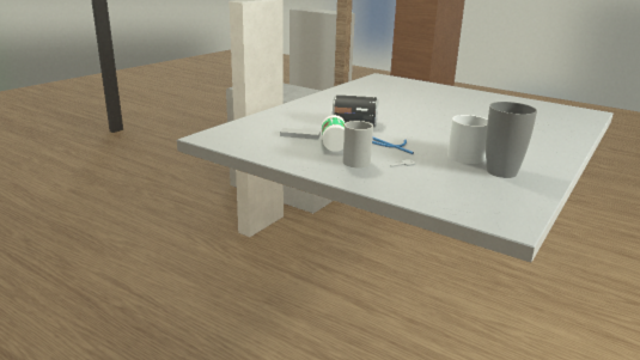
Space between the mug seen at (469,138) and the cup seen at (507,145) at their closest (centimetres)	1.4
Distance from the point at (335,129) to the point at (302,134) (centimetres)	11.7
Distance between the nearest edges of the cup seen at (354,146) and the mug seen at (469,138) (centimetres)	17.6
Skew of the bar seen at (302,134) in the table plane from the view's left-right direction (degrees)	10
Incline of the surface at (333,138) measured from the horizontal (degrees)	90
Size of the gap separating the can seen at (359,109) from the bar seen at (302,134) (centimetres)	6.7
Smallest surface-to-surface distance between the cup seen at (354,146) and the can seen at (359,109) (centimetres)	18.6
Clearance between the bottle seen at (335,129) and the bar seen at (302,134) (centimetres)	0.9
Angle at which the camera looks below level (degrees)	24
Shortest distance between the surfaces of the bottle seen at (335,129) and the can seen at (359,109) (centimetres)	3.5
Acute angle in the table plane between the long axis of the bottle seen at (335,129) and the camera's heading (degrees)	3
